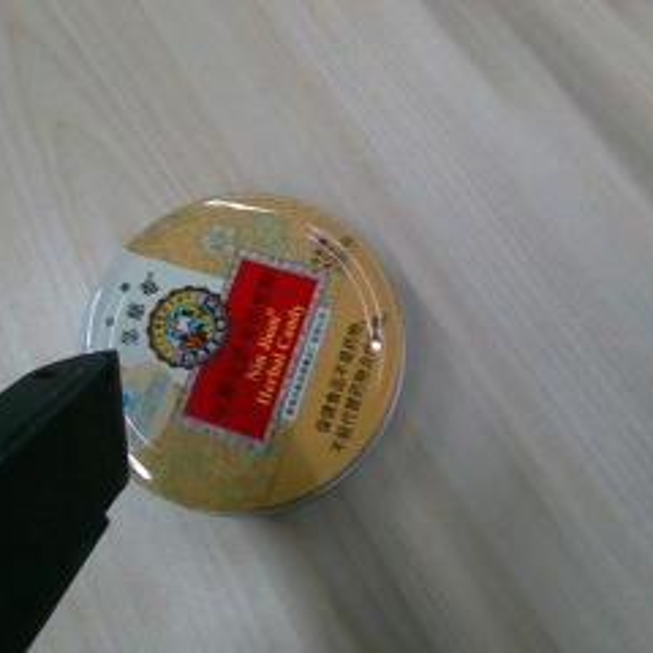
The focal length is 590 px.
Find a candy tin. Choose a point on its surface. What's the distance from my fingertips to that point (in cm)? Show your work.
Where the fingertips would meet: at (396, 360), depth ≈ 11.2 cm
Candy tin: at (243, 352), depth ≈ 12.5 cm
Ahead = object depth − fingertip depth = 12.5 − 11.2 = 1.3 cm
Right of the fingertips ≈ -3.1 cm
Down from the fingertips ≈ -0.1 cm
Total distance = √(ahead² + right² + down²) = √(1.3² + (-3.1)² + (-0.1)²) = 3.4 cm
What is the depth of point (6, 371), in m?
0.150
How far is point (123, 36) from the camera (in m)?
0.174
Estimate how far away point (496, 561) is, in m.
0.133
